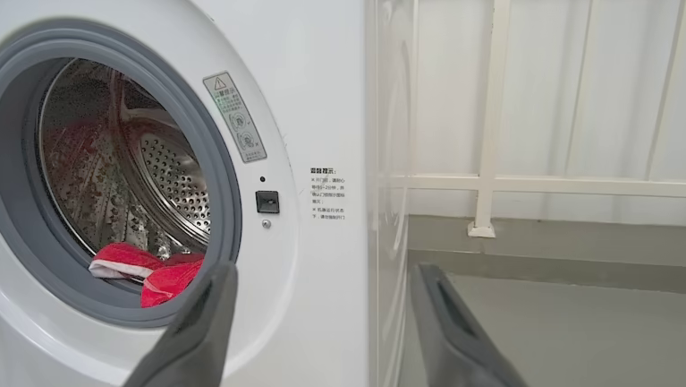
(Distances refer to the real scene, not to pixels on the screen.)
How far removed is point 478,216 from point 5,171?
3.777 ft

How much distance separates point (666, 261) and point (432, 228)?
23.46 inches

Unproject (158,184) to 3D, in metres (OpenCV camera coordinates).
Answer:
(-0.380, -0.020, 0.877)

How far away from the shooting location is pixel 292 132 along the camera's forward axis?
36.8 centimetres

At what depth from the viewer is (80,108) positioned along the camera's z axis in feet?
2.417

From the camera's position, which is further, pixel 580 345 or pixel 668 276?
pixel 668 276

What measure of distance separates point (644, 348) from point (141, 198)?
108.9 cm

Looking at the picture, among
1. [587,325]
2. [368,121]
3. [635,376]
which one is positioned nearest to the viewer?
[368,121]

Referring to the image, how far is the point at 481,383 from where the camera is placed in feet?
0.232

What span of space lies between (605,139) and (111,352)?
1.300m

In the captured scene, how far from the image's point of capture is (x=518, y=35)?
1.254m

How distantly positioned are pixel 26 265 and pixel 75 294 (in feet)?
0.237

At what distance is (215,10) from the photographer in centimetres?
35.2

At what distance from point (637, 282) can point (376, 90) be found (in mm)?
1091

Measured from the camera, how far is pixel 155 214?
2.860ft

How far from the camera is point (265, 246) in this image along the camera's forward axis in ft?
1.400

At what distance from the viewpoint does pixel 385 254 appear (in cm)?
51.0

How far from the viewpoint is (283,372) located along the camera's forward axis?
44.7 centimetres

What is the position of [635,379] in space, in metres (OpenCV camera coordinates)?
(0.554, 0.352, 0.828)

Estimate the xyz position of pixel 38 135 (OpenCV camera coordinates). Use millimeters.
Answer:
(-393, -76, 540)

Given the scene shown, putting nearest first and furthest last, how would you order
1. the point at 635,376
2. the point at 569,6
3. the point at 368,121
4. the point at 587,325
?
the point at 368,121 → the point at 635,376 → the point at 587,325 → the point at 569,6

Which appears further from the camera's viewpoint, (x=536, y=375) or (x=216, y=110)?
(x=536, y=375)

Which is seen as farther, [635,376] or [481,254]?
[481,254]
